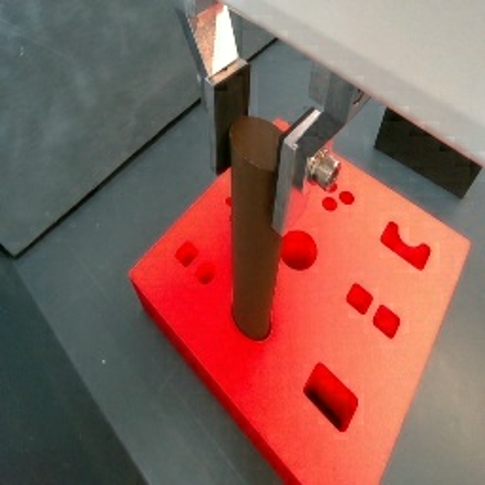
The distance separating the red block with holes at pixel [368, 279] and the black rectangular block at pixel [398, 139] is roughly 20.1cm.
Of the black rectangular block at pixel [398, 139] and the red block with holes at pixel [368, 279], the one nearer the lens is the red block with holes.
